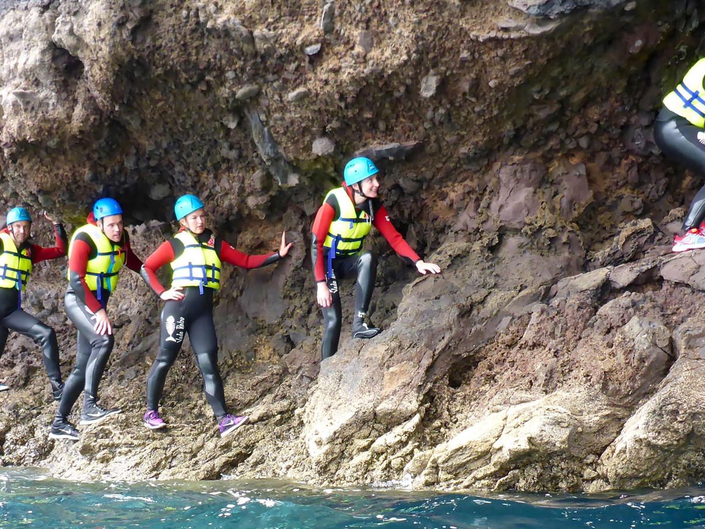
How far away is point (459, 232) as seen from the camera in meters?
7.01

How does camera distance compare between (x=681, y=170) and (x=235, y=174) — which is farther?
(x=235, y=174)

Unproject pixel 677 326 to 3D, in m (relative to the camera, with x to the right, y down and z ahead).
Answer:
(1.97, 0.38, 5.02)

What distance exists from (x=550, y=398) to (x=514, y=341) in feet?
2.37

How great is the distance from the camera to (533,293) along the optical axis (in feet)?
19.4

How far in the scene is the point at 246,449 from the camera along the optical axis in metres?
6.23

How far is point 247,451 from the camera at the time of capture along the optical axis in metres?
6.22

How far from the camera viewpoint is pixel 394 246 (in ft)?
22.1

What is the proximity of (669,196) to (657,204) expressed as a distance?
11 cm

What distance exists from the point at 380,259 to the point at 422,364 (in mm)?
2112

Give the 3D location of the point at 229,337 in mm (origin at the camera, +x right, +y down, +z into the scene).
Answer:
(-1236, 734, 8239)

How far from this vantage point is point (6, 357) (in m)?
9.09

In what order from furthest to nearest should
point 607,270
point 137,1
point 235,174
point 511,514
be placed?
point 235,174 → point 137,1 → point 607,270 → point 511,514

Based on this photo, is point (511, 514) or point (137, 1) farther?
point (137, 1)

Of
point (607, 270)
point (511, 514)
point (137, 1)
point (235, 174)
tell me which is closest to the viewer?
point (511, 514)

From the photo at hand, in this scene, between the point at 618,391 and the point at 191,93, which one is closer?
the point at 618,391

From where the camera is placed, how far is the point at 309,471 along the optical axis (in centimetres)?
561

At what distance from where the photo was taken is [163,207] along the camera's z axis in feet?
27.9

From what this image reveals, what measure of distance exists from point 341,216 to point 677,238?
2.50 m

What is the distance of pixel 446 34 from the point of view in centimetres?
623

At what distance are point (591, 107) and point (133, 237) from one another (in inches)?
212

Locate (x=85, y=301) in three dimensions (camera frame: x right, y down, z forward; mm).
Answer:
(-2269, 312, 6952)

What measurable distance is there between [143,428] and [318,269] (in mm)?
2036
